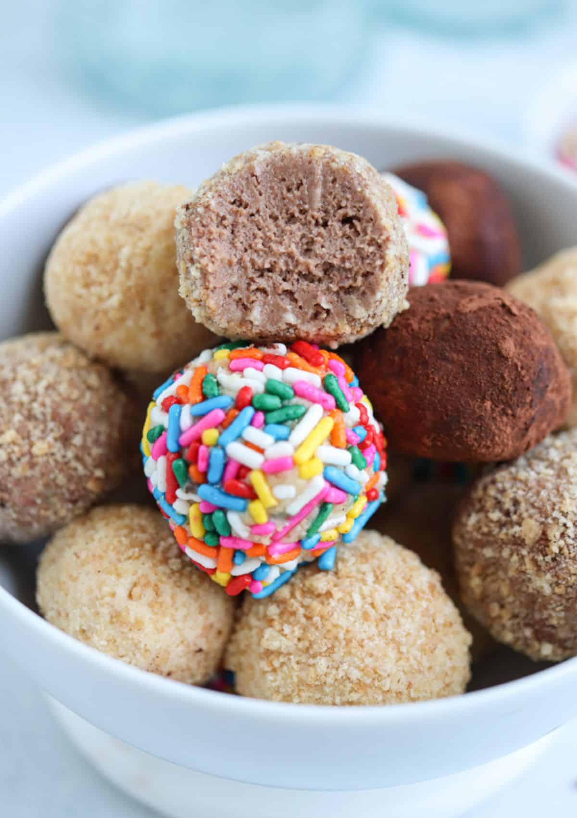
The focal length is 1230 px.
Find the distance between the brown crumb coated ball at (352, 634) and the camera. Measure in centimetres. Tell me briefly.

15.0 cm from the camera.

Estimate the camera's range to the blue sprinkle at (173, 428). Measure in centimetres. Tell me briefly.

Maybe 14.7 cm.

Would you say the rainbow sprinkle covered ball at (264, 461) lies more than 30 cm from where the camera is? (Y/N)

N

